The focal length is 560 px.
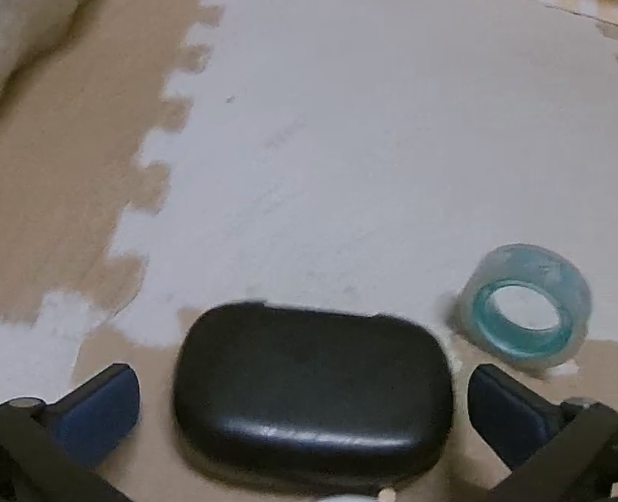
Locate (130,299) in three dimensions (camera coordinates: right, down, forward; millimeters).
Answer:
(-61, 17, 185)

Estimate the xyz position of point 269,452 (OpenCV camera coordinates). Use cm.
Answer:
(-1.0, 5.1, 13.5)

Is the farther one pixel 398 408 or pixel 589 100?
pixel 589 100

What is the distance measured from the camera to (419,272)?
0.21 m

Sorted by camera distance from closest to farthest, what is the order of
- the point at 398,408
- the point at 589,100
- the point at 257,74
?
1. the point at 398,408
2. the point at 257,74
3. the point at 589,100

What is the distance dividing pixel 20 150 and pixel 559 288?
219mm

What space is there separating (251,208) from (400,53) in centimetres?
14.4

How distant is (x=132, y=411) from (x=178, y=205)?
0.10 m

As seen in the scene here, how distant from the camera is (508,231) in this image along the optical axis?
224 mm

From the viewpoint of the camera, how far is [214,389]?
0.14 m

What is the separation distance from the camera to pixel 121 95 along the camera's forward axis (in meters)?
0.25

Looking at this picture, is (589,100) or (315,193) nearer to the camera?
(315,193)

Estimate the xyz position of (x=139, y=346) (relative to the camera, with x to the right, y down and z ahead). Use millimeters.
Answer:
(-55, 31, 175)

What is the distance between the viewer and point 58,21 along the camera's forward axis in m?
0.25

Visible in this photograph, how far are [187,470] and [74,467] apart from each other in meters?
0.08

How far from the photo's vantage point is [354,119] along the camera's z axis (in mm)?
256

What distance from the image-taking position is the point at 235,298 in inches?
7.50

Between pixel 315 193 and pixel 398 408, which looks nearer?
pixel 398 408

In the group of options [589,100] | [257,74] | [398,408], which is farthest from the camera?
[589,100]

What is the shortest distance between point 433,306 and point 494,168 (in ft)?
0.28

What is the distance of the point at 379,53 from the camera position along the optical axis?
29.5 centimetres

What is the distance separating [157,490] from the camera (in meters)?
0.15

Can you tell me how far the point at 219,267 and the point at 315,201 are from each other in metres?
0.05
